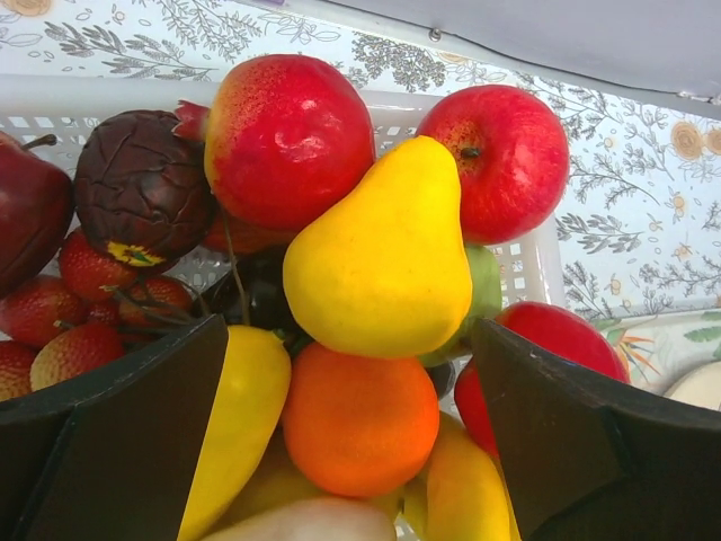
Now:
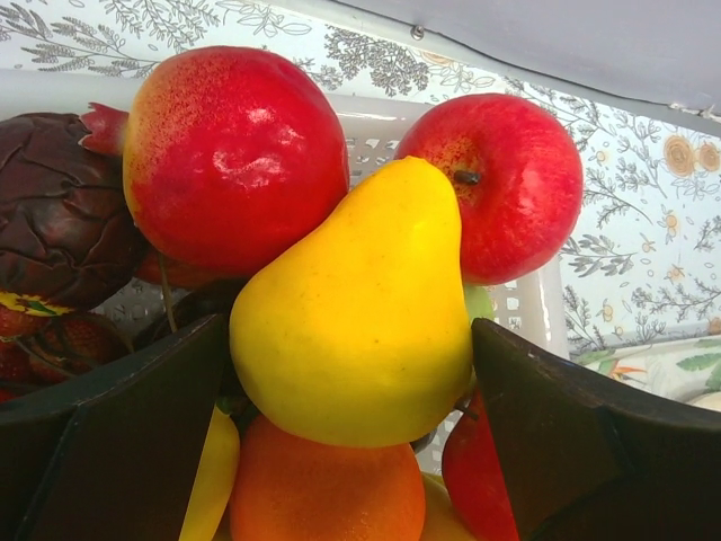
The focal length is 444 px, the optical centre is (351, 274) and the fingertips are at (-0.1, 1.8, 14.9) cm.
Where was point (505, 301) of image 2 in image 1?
[511, 264]
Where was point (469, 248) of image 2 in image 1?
[472, 210]
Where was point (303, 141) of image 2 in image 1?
[341, 124]
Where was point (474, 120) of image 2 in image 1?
[476, 106]
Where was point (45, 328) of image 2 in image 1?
[134, 283]
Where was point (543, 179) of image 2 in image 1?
[531, 151]
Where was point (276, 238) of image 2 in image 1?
[321, 198]
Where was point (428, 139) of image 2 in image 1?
[439, 123]
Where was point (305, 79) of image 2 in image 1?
[341, 78]
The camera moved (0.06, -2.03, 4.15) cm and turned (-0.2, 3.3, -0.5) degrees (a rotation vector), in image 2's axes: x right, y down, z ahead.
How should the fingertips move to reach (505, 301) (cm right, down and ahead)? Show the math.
Match in image 1: (511, 264)
Lens distortion: small
Without the rotation = (511, 264) rotated by (0.2, -3.3, 0.5) degrees = (483, 264)
Disparity in y = 264 - 301 = -37 px
Pixels from centre = 264 - 274 = -10 px
Depth = (focal length * move down - pixels from centre * move ahead) / disparity = (444 * (-2.03) - (-10) * 4.15) / (-37) = (-901.32 - (-41.5)) / (-37) = -859.82 / (-37) = 23.2 cm
Right of the camera = (x - centre x) * depth / focal length = (505 - 351) * 23.2 / 444 = 8.0 cm
Down from the camera = (y - centre y) * depth / focal length = (301 - 274) * 23.2 / 444 = 1.4 cm
From the fingertips = (right, down, depth) - fingertips = (8.0, 1.4, 23.2) - (-0.1, 1.8, 14.9) = (8.1, -0.4, 8.3) cm
Between the fingers? no
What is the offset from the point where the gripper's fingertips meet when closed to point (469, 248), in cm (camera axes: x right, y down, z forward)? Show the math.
Match in image 1: (472, 210)
Lens distortion: small
Without the rotation = (472, 210) rotated by (0.2, -3.3, 0.5) degrees = (446, 210)
Disparity in y = 210 - 248 = -38 px
Pixels from centre = 210 - 274 = -64 px
Depth = (focal length * move down - pixels from centre * move ahead) / disparity = (444 * (-2.03) - (-64) * 4.15) / (-38) = (-901.32 - (-265.6)) / (-38) = -635.72 / (-38) = 16.7 cm
Right of the camera = (x - centre x) * depth / focal length = (469 - 351) * 16.7 / 444 = 4.4 cm
Down from the camera = (y - centre y) * depth / focal length = (248 - 274) * 16.7 / 444 = -1.0 cm
From the fingertips = (right, down, depth) - fingertips = (4.4, -1.0, 16.7) - (-0.1, 1.8, 14.9) = (4.5, -2.8, 1.8) cm
Between the fingers? no
